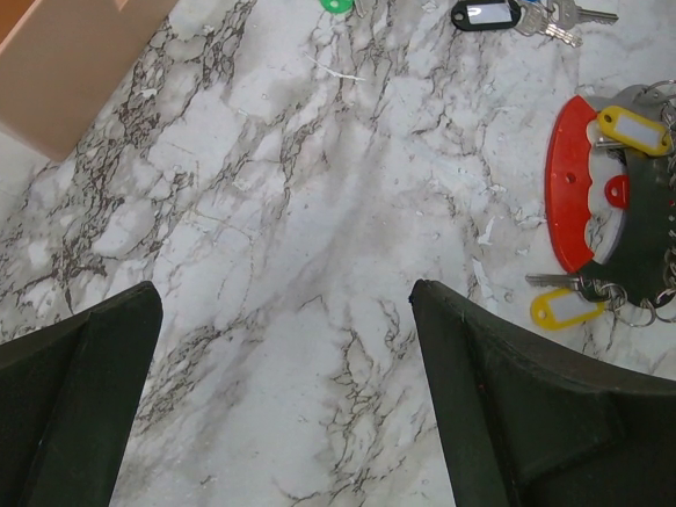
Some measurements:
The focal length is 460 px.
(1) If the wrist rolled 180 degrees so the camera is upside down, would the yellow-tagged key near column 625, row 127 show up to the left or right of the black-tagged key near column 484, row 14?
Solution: left
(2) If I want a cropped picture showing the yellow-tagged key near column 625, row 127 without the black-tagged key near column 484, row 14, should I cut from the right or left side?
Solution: left
